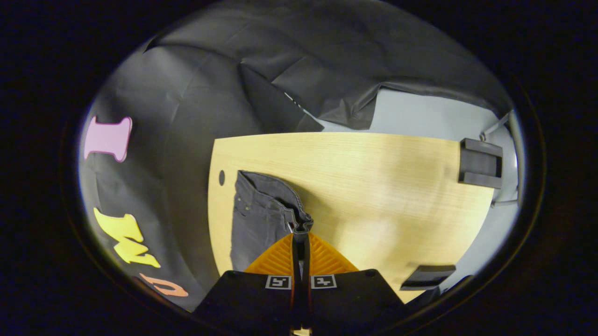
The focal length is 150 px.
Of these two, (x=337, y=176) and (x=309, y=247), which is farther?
(x=337, y=176)

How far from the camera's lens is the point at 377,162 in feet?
0.60

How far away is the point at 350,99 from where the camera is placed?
814 millimetres

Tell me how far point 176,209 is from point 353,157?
64.6cm

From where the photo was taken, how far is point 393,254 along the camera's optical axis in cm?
15.1

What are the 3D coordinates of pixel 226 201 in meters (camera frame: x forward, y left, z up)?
(0.428, 0.233, -0.109)

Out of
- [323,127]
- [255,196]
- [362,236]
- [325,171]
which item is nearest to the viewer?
[362,236]

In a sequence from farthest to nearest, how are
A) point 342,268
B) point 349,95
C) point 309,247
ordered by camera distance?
point 349,95 → point 309,247 → point 342,268

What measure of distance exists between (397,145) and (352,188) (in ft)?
0.31

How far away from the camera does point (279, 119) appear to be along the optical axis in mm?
762

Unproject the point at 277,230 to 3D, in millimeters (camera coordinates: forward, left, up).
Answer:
(263, 42, -126)

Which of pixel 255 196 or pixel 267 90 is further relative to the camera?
pixel 267 90

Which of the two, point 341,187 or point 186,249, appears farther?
point 186,249

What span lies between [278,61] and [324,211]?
2.329 ft

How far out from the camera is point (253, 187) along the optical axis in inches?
12.43

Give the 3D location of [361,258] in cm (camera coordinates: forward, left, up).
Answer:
(17.8, -9.4, -14.9)

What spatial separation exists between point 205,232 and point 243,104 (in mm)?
674

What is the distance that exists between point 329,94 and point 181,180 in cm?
89.1

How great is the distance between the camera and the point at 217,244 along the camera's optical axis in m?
0.51

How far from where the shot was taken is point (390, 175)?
172 millimetres

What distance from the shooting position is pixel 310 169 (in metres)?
0.25

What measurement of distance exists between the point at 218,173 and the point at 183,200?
0.22 m

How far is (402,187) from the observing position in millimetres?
160
